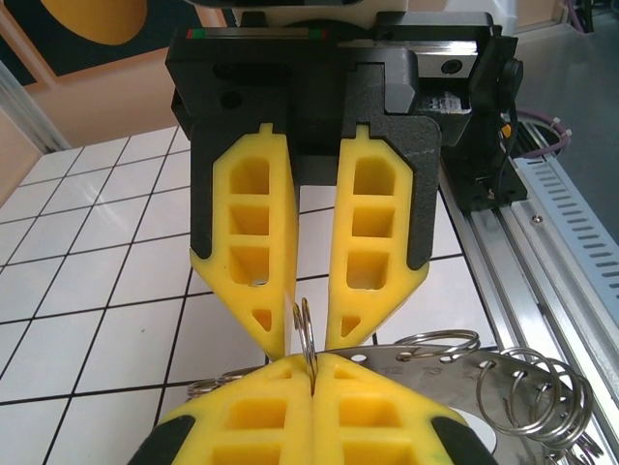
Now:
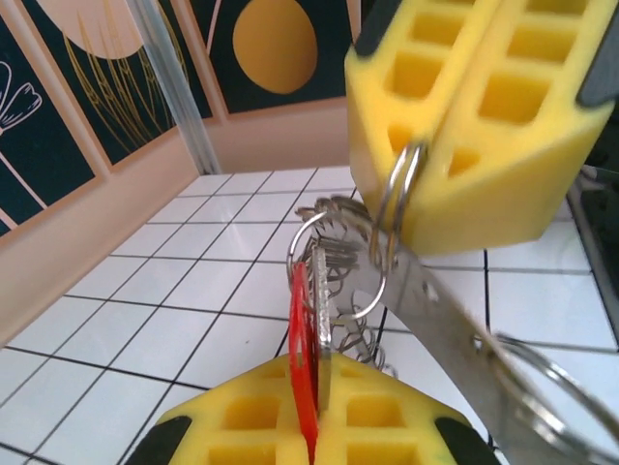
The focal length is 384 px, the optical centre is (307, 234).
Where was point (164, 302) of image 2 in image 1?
[38, 312]
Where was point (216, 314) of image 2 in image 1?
[102, 310]
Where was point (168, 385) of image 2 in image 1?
[67, 398]
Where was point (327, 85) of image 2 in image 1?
[165, 31]
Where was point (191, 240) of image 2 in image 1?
[53, 234]
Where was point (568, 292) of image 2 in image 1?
hidden
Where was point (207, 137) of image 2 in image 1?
[37, 107]
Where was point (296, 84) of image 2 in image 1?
[129, 33]
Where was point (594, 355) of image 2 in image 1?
[444, 261]
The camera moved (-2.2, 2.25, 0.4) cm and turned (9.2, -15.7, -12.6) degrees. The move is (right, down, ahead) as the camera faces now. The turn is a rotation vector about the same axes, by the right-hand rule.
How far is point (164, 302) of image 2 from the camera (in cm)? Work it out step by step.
In image 1: (38, 312)
Lens distortion: small
With the camera's turn undone = (38, 312) rotated by (-9.2, 15.7, 12.6) degrees = (151, 318)
Disparity in y = 318 - 302 = 16 px
Pixels from centre = 318 - 234 = 84 px
Depth = (focal length × move down - pixels from centre × move ahead) / disparity = (384 × 2.25 - 84 × 0.4) / 16 = (864 - 33.6) / 16 = 830.4 / 16 = 51.9 cm
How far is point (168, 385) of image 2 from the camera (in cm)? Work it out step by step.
In image 1: (67, 398)
Lens distortion: small
With the camera's turn undone = (67, 398) rotated by (-9.2, 15.7, 12.6) degrees = (150, 405)
Disparity in y = 405 - 385 = 20 px
Pixels from centre = 405 - 234 = 171 px
Depth = (focal length × move down - pixels from centre × move ahead) / disparity = (384 × 2.25 - 171 × 0.4) / 20 = (864 - 68.4) / 20 = 795.6 / 20 = 39.8 cm
